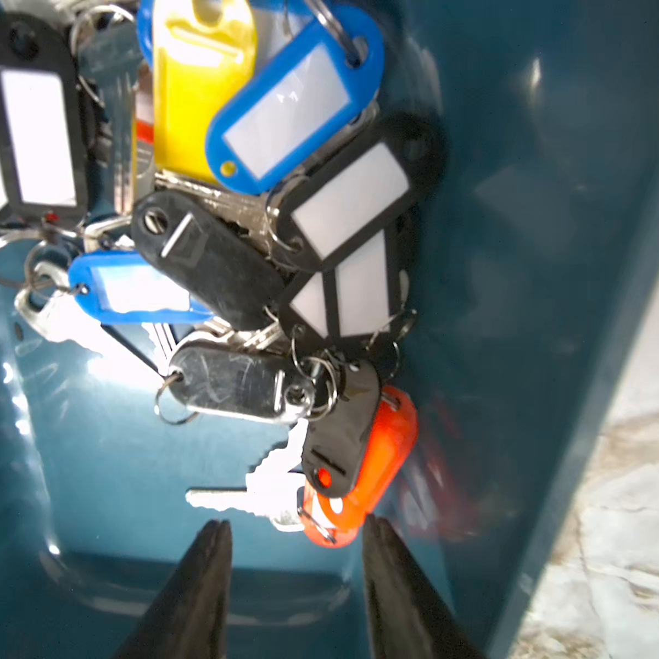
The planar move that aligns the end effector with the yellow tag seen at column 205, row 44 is 2 cm left and 10 cm up.
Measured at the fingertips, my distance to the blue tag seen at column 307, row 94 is 10 cm.
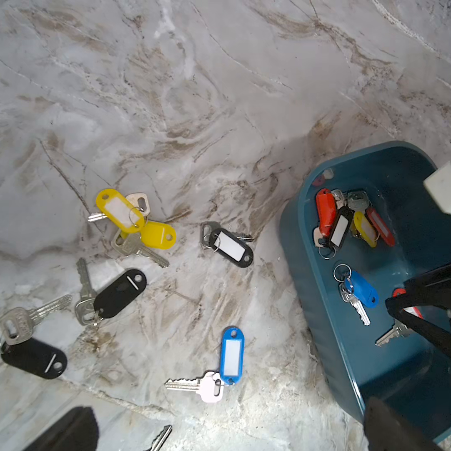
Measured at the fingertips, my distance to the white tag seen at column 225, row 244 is 19 cm.
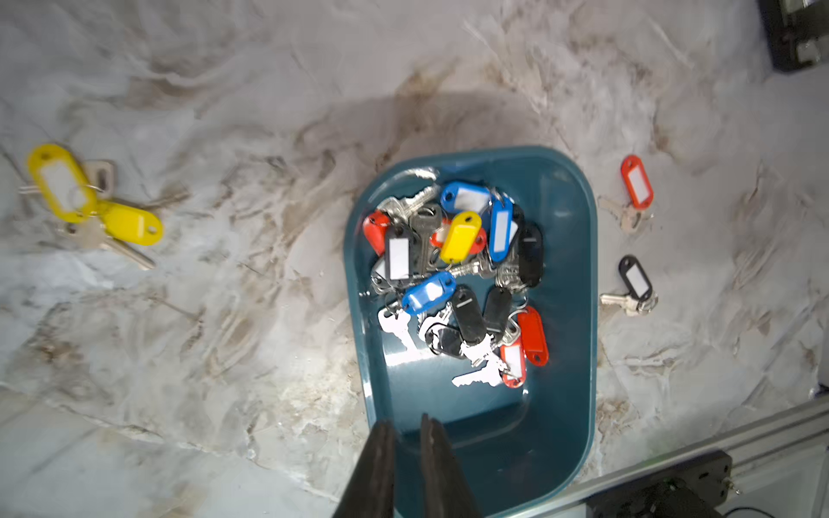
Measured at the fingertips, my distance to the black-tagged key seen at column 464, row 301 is 16 cm.
